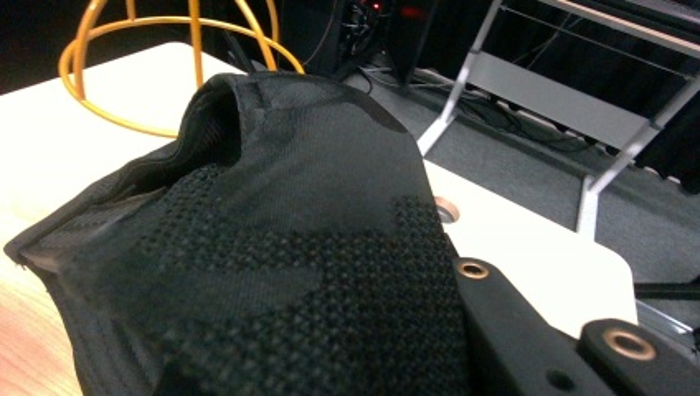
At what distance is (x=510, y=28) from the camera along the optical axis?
5.684 feet

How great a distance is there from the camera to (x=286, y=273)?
2.48 inches

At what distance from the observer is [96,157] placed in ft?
1.364

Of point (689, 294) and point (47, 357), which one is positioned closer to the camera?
point (47, 357)

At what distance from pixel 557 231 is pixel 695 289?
1.023m

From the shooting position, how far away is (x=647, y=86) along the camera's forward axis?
5.383 feet

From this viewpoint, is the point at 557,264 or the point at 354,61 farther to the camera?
the point at 354,61

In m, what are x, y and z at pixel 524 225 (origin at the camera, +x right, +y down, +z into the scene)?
(0.238, 0.038, 0.486)

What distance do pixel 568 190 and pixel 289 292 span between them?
1.905m

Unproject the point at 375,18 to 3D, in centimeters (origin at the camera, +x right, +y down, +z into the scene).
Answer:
(14.1, -95.8, 191.6)

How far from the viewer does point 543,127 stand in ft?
6.694

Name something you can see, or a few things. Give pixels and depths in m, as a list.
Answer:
- cap (273, 248): 0.067 m

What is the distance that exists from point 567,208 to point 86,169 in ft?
5.623

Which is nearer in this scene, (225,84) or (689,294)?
(225,84)

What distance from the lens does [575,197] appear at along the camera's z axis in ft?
5.377

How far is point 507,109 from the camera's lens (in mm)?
2075

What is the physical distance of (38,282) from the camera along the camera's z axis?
0.304 meters

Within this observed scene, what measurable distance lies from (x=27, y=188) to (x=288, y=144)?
423mm
